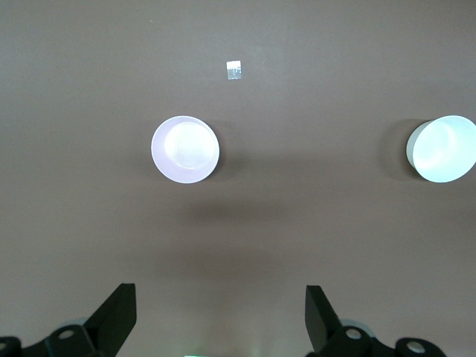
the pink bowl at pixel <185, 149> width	12.4 centimeters
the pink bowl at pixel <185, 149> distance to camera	55.2 centimeters
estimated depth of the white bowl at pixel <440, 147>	53.4 centimeters
